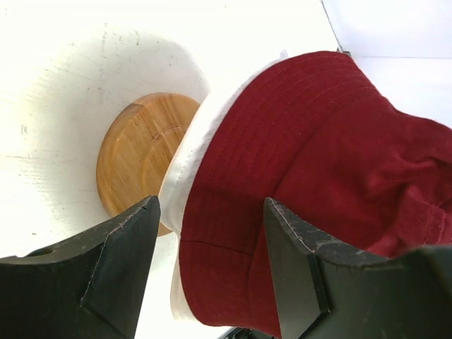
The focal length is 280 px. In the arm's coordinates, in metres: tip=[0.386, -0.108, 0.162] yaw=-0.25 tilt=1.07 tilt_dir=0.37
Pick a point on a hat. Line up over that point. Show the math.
Hat: at (304, 134)
Going straight down, the gripper lands at: (210, 203)
Error right in the image ≈ 0.040 m
Error up in the image ≈ 0.035 m
Image right, in the arm's axes = (cos(yaw), sin(yaw)) = (cos(-0.25), sin(-0.25)) = (0.969, -0.247)
Image up, in the arm's axes = (-sin(yaw), cos(yaw)) = (0.247, 0.969)
Move = error right × image right + error up × image up = 0.040 × (0.969, -0.247) + 0.035 × (0.247, 0.969) = (0.047, 0.024) m
Goal = tip + move = (0.386, -0.108) + (0.047, 0.024) = (0.433, -0.084) m
Length of the move = √(0.047² + 0.024²) = 0.053 m
Lined up before the move (within 0.02 m)? 0.053 ≥ 0.02, so no
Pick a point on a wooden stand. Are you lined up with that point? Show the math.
Wooden stand: at (143, 138)
Going straight down, the gripper lands at: (210, 203)
Error right in the image ≈ 0.057 m (measured parallel to the ground, though from here the point appears left of the landing spot)
Error up in the image ≈ 0.010 m
Image right, in the arm's axes = (cos(yaw), sin(yaw)) = (cos(-0.25), sin(-0.25)) = (0.969, -0.247)
Image up, in the arm's axes = (-sin(yaw), cos(yaw)) = (0.247, 0.969)
Move = error right × image right + error up × image up = 0.057 × (0.969, -0.247) + 0.010 × (0.247, 0.969) = (0.058, -0.004) m
Goal = tip + move = (0.386, -0.108) + (0.058, -0.004) = (0.444, -0.112) m
Length of the move = √(0.058² + (-0.004)²) = 0.058 m
Lined up (within 0.02 m)? 0.058 ≥ 0.02, so no
